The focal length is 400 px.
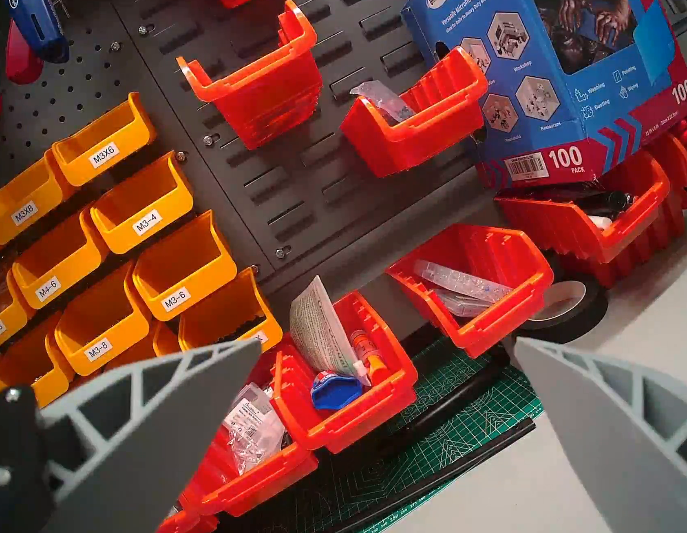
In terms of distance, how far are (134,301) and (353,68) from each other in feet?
1.141

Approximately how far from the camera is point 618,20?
0.931 feet

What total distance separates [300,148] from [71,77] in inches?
10.98

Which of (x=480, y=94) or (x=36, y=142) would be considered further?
(x=36, y=142)

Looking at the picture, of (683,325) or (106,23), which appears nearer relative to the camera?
(683,325)

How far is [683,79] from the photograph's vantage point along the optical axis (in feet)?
1.018

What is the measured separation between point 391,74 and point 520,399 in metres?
0.390

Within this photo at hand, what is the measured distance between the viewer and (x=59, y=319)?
43.5 cm

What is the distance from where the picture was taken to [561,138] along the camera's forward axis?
1.020ft

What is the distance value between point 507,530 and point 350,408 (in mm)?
143

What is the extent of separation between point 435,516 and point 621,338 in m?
0.240

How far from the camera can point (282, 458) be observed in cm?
30.4

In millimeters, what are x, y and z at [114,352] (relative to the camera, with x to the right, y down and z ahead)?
(-222, 84, 382)

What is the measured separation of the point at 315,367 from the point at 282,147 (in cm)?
24.7

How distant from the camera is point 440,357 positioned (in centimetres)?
51.9

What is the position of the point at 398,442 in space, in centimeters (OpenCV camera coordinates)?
(5.7, 18.6, 41.4)

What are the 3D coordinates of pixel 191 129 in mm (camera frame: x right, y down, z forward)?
(-173, -152, 441)

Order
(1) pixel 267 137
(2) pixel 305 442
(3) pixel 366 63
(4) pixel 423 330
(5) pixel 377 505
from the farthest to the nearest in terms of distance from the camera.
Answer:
(4) pixel 423 330 > (3) pixel 366 63 > (1) pixel 267 137 > (5) pixel 377 505 > (2) pixel 305 442

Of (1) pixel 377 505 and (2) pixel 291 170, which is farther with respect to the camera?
(2) pixel 291 170

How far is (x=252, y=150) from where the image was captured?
0.450 metres

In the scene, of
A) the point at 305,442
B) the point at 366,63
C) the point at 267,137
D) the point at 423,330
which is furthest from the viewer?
the point at 423,330

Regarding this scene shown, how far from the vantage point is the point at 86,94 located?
42.3 centimetres

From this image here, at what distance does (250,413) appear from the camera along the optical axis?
0.386m
